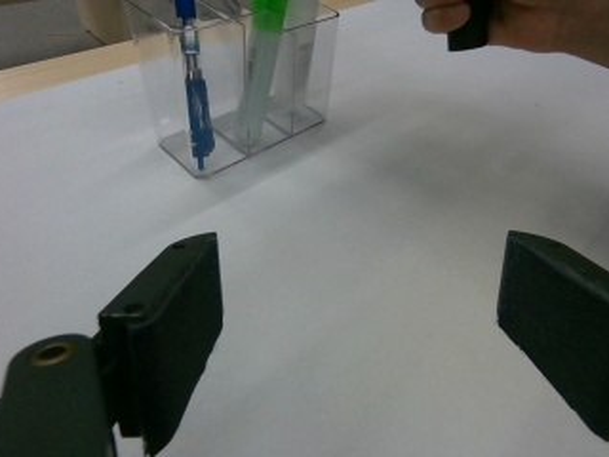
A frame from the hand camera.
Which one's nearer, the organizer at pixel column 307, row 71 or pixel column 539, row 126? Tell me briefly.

The organizer at pixel column 307, row 71 is closest.

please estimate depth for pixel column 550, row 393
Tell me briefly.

Close to 19.5 centimeters.

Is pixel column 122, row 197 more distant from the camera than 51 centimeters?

nope

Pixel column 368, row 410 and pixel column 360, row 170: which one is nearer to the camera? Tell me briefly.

Pixel column 368, row 410 is in front.

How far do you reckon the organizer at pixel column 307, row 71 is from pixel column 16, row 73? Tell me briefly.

Roughly 30.8 centimeters in a straight line.

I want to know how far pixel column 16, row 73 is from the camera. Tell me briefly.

The camera is 41.5 centimeters from pixel column 16, row 73.

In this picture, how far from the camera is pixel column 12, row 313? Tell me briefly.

That's 21.2 centimeters.

